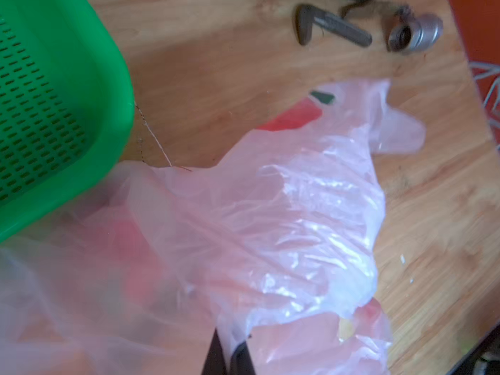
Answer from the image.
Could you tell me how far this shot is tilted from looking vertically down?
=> 24 deg
